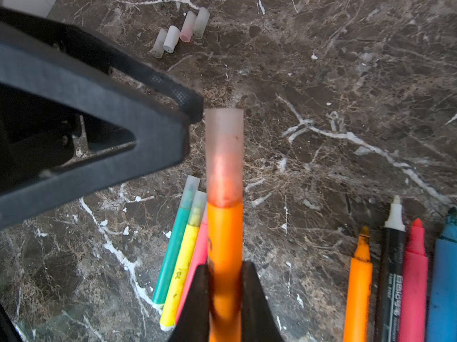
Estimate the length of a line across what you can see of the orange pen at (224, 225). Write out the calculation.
Real size ≈ 1.4 cm
Opposite edges: (208, 225), (242, 225)
Size in the image = 242 − 208 = 34 px
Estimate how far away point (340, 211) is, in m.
0.188
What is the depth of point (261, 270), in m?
0.198
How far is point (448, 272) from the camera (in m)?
0.147
